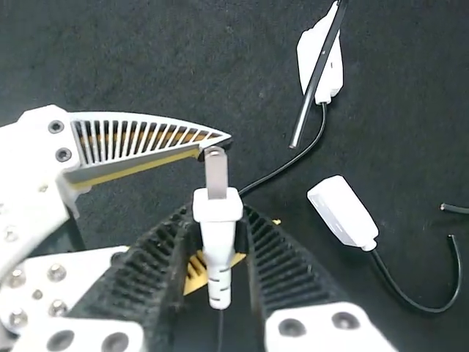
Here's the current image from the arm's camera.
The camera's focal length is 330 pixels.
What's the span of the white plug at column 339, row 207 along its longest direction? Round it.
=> Roughly 5 centimetres
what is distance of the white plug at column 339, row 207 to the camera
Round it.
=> Roughly 22 centimetres
